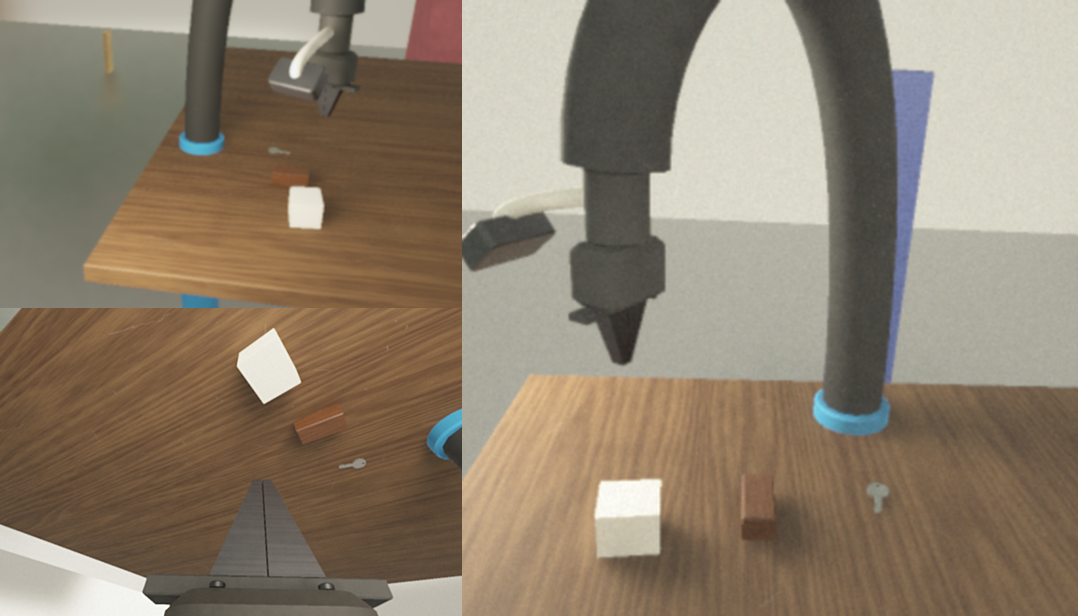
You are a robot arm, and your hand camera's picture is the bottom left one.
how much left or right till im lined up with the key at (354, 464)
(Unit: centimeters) Right: 17.6 cm.
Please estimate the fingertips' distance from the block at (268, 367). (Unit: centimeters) About 13.7 cm.
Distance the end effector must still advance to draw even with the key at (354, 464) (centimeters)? About 17.2 cm.
